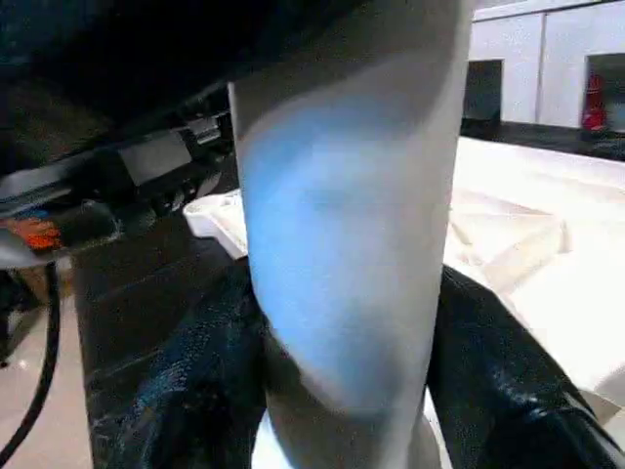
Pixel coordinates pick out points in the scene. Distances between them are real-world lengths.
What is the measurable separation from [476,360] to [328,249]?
35 mm

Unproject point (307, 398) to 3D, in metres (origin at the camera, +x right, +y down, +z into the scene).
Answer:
(-0.001, 0.036, 0.084)

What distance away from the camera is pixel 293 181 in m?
0.065

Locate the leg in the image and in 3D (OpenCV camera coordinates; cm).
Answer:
[342,244], at (0.5, 0.1, 6.8)

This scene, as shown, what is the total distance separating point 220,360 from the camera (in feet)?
0.221

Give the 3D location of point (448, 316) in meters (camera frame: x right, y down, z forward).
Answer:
(0.028, 0.017, 0.080)

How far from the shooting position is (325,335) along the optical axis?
0.075 m

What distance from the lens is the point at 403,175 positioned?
0.063 meters

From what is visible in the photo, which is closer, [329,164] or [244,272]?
[329,164]

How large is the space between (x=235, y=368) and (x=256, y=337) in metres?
0.010

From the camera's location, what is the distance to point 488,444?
2.67 inches

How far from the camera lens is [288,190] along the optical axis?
0.066 m

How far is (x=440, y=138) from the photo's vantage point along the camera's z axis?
64 millimetres

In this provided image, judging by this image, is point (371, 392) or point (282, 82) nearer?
point (282, 82)

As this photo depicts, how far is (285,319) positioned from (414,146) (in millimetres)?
41

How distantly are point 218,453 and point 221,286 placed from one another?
33 millimetres

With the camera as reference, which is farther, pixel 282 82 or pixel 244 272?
pixel 244 272

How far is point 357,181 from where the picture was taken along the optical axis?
63 millimetres
